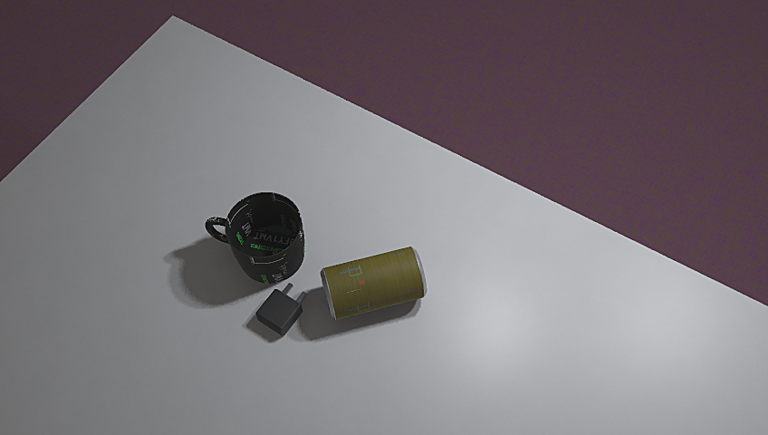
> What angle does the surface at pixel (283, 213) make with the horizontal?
87°.
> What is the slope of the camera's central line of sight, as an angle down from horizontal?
59°.
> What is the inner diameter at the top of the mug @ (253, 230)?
4 inches.
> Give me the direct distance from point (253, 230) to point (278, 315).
5 inches.
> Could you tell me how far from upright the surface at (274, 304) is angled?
90°.
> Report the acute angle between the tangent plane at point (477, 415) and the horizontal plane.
0°.
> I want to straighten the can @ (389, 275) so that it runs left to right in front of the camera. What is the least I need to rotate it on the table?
15°.
